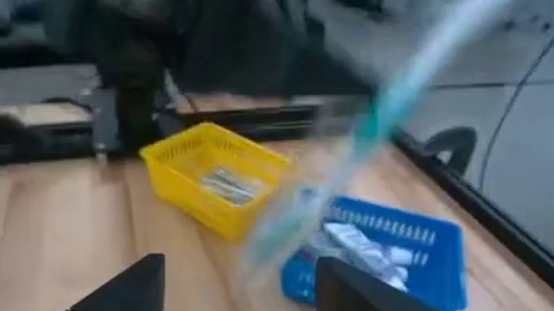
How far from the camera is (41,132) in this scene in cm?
56.1

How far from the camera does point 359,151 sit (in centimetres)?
19.1

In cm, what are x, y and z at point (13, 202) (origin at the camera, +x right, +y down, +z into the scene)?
(-29.7, 5.2, 47.9)

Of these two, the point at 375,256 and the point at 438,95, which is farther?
the point at 438,95

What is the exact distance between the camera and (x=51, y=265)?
1.336 feet

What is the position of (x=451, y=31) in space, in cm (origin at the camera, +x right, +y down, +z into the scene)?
(6.1, -4.3, 17.8)

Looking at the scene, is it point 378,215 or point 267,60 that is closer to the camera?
point 267,60

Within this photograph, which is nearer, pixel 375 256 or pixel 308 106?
pixel 375 256

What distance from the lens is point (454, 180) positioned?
59.7cm

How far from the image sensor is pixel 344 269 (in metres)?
0.098

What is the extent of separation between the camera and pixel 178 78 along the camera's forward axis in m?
0.198

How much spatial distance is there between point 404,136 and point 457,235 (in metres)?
0.269

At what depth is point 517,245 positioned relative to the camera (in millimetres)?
509

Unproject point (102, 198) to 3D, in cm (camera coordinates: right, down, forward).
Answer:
(-20.1, 4.9, 50.6)

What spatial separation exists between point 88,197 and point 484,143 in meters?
2.479

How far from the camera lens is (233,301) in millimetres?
402

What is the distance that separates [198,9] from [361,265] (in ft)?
1.009

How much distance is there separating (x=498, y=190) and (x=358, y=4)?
3.103 meters

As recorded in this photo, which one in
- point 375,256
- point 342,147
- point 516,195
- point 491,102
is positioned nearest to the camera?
point 342,147

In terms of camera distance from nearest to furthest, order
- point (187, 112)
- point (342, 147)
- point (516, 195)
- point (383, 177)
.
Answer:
point (342, 147), point (383, 177), point (187, 112), point (516, 195)

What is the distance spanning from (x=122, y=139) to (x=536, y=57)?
4.134 m

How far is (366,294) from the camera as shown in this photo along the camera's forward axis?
0.085 m

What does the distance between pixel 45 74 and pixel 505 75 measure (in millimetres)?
3455
